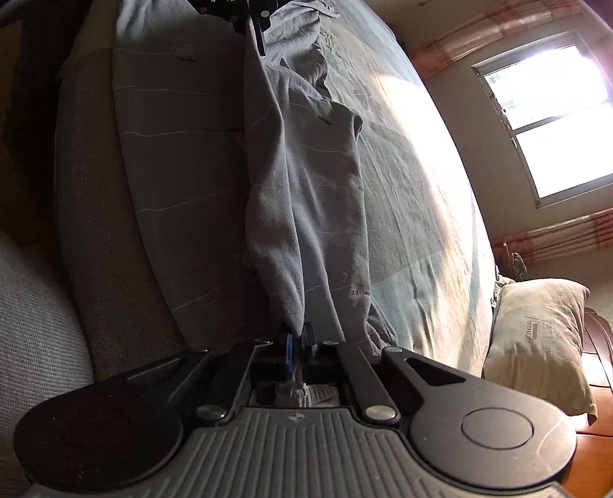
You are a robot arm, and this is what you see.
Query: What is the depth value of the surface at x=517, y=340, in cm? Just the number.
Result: 58.3
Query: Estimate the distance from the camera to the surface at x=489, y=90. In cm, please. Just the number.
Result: 190.6
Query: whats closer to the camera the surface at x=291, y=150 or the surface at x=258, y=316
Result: surface at x=258, y=316
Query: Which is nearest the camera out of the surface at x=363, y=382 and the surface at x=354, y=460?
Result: surface at x=354, y=460
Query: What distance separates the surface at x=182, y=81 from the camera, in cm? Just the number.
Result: 17.9
